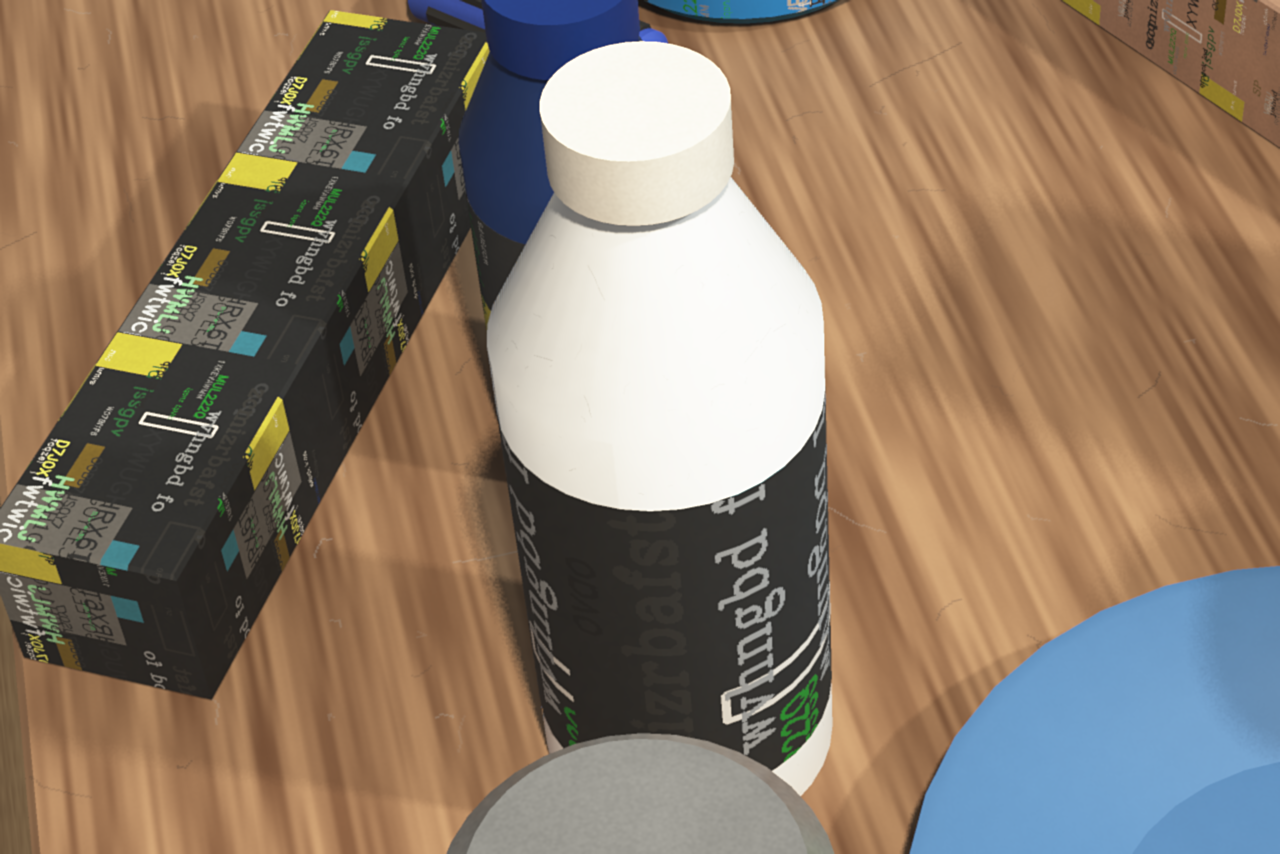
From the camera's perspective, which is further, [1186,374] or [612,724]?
[1186,374]

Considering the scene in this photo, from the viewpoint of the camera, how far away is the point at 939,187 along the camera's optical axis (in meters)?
0.625

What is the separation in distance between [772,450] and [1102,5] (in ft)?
0.903

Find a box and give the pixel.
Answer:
[246,365]

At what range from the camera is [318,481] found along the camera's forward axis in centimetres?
56.1

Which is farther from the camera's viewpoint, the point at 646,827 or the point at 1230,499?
the point at 1230,499

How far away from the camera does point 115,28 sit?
694mm

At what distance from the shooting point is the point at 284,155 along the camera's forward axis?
58.9 centimetres

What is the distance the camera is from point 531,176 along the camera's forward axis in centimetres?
50.0

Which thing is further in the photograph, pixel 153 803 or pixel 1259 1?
pixel 1259 1

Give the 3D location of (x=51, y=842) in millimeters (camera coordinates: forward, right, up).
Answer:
(505, -116, -82)

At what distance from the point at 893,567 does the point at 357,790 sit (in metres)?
0.122

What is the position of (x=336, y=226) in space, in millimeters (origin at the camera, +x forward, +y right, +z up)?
(570, -67, 45)

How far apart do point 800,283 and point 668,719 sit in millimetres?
88

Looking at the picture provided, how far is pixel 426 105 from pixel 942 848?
22.6 centimetres

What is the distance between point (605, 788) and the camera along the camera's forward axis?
1.113ft

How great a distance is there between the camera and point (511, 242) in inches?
20.21

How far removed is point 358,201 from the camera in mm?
576
